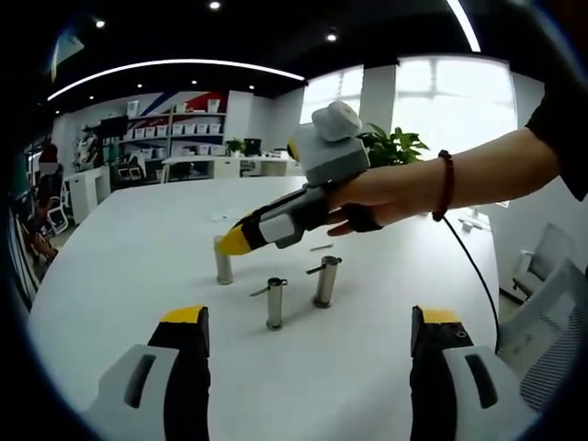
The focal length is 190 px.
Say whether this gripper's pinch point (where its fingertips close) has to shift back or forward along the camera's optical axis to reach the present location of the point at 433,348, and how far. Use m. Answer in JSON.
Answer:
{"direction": "back", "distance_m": 0.057}

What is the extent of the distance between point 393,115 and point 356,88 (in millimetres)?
1121

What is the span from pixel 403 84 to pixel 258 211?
125.78 inches

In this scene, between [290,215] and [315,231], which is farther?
[315,231]

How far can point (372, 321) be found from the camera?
20.8 centimetres

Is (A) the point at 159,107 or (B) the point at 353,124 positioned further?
(A) the point at 159,107

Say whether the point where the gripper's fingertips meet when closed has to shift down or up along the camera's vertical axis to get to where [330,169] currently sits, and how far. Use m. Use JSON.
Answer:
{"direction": "up", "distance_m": 0.107}

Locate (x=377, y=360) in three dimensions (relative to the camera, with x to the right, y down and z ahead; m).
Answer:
(0.073, 0.140, 0.153)

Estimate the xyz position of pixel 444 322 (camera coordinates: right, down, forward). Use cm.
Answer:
(7.3, 5.3, 7.4)

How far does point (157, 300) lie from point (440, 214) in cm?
33.7

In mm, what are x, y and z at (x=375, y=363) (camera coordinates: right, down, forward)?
(70, 141, 150)

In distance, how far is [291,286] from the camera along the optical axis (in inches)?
10.24

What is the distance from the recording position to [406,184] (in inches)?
6.10

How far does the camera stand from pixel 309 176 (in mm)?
176

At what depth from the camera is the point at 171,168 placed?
3.08 m

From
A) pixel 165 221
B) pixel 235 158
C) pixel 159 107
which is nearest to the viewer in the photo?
pixel 165 221

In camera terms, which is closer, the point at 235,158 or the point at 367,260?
the point at 367,260

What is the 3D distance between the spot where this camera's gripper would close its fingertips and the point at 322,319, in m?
0.11

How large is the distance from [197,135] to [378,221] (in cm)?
549.8

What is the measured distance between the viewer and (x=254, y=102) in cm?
502.3

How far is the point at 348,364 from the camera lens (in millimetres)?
150

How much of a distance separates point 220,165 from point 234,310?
296.3cm

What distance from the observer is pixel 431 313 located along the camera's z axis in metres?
0.09

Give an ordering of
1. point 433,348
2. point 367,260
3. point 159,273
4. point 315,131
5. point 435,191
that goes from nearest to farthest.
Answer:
point 433,348
point 435,191
point 315,131
point 159,273
point 367,260

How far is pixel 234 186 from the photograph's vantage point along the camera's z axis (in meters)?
0.82

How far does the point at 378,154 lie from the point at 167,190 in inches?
36.01

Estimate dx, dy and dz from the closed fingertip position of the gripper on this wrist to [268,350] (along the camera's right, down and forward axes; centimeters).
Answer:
(-4.0, 6.5, 4.3)
